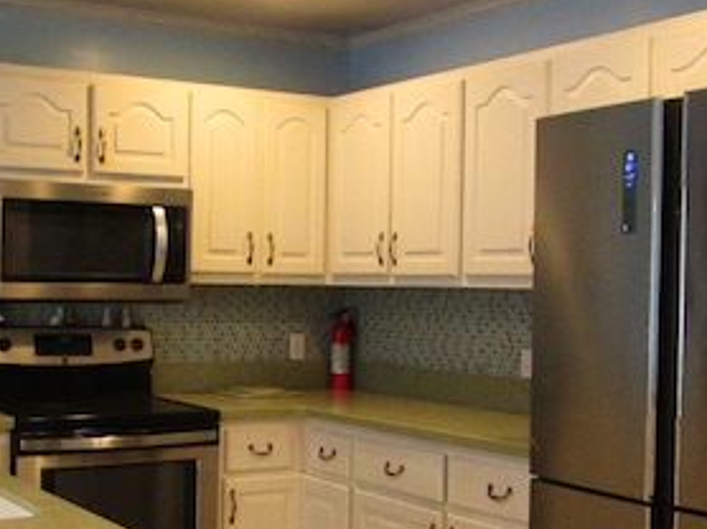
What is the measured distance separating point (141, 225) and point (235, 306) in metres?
0.80

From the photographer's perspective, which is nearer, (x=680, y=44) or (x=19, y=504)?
(x=19, y=504)

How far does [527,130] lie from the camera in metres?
3.46

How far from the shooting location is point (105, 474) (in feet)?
11.5

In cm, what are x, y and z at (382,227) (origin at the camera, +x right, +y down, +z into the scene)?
(10, -13, 402)

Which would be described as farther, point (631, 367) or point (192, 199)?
point (192, 199)

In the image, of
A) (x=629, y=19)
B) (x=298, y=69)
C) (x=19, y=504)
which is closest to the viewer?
(x=19, y=504)

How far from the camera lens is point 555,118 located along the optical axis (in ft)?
9.28

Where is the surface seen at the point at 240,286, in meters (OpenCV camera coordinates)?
(-0.45, 0.09, 4.44)

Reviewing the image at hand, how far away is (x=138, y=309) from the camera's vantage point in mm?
4245

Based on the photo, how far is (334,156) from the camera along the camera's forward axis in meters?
4.30

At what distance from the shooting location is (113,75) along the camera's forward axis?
4.02 meters

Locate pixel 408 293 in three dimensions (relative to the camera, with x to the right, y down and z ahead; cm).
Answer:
(21, 12, 449)

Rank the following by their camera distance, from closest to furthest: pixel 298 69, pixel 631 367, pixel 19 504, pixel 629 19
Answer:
1. pixel 19 504
2. pixel 631 367
3. pixel 629 19
4. pixel 298 69

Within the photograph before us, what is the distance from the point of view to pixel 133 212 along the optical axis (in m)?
3.82

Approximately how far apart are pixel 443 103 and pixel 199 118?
90 cm

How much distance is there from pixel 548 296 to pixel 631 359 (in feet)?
1.01

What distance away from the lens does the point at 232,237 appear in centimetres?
414

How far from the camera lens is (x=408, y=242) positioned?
390cm

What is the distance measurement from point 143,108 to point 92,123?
20cm

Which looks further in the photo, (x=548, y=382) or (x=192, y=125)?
(x=192, y=125)

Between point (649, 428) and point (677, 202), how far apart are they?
50cm

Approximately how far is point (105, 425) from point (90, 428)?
0.17ft
